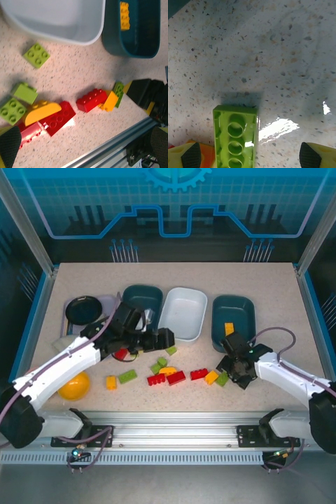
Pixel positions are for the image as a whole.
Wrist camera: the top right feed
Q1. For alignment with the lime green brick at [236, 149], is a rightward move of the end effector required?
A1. No

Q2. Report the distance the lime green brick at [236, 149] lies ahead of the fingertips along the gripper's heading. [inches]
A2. 0.7

